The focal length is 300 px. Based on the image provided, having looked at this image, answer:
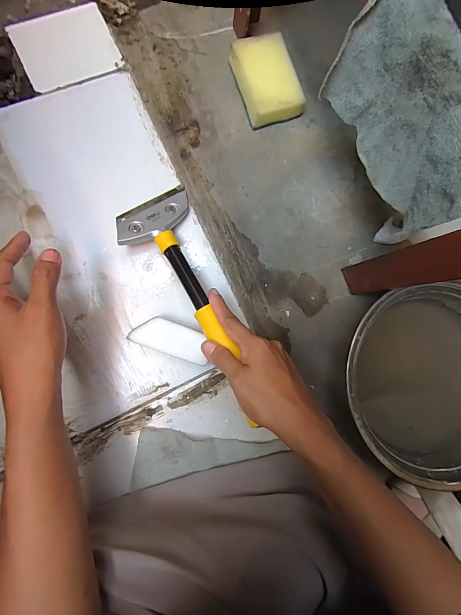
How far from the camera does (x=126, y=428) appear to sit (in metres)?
0.364

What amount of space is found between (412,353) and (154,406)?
1.105ft

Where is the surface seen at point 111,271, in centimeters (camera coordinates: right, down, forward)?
(-14.6, -4.5, 37.4)

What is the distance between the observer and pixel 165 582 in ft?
0.860

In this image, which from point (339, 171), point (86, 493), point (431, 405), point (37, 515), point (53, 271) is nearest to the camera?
point (37, 515)

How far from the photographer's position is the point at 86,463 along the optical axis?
1.157ft

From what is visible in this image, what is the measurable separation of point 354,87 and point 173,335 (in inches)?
11.55

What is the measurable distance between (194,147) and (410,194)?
27.0 centimetres

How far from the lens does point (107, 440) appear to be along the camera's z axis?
35.9 centimetres

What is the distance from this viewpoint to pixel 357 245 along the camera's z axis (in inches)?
16.57

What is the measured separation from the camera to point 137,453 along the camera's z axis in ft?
1.183

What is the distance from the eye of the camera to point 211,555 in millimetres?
288

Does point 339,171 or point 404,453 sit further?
point 339,171

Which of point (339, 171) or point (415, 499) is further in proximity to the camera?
point (339, 171)

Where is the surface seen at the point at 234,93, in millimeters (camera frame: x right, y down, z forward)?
(5, -288, 408)

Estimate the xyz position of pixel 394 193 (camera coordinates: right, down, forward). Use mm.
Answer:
(147, -102, 273)

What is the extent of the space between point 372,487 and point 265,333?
20.3 centimetres

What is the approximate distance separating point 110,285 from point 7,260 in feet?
0.387

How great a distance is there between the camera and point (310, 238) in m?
0.411

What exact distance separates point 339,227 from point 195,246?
0.655 ft

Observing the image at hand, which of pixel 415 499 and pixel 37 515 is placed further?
pixel 415 499

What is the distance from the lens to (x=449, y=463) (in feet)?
1.165

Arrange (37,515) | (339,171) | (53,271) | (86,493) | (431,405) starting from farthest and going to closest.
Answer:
(339,171)
(431,405)
(86,493)
(53,271)
(37,515)
